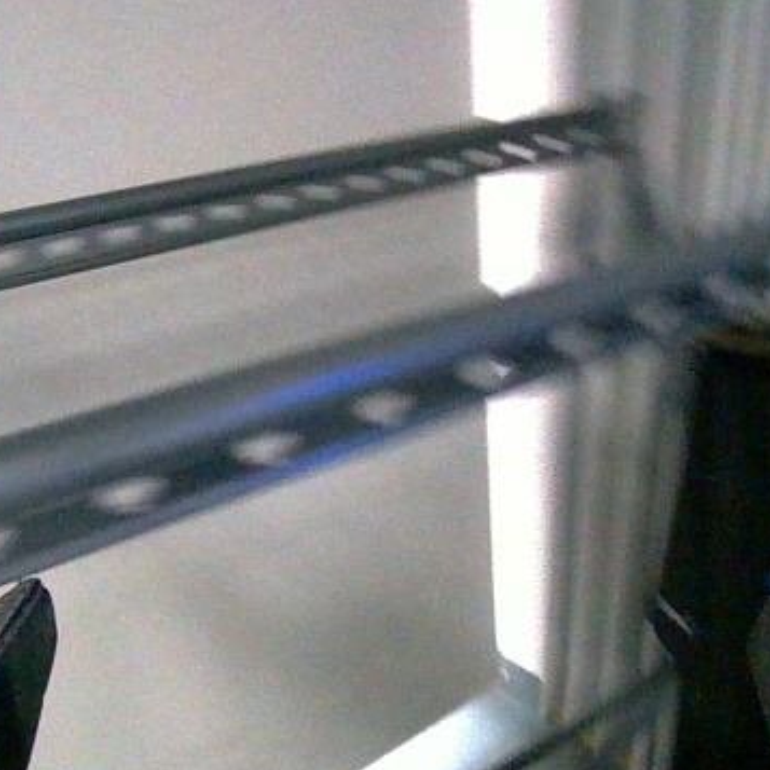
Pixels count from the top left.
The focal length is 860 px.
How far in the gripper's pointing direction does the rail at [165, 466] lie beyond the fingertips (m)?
0.199

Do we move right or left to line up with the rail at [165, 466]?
left

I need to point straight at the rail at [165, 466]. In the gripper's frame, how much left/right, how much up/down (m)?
left 0.066, then down 0.098

